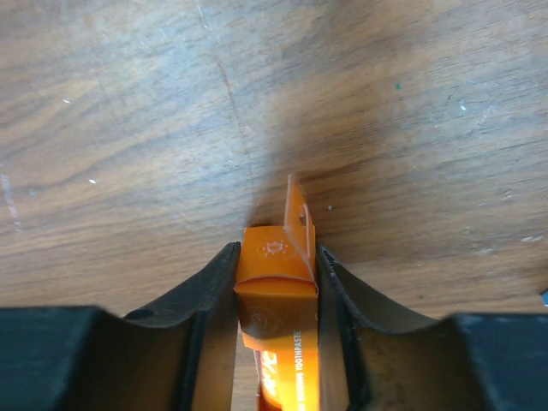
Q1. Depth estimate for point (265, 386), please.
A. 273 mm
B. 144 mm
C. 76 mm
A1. B.

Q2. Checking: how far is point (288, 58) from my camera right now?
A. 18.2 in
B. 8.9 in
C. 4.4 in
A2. C.

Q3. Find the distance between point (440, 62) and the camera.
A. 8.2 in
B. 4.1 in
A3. B.

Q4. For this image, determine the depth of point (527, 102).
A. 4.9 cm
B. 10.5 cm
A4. B.

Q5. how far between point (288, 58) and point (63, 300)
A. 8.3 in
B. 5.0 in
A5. A.

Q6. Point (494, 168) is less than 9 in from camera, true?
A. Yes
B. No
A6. A.

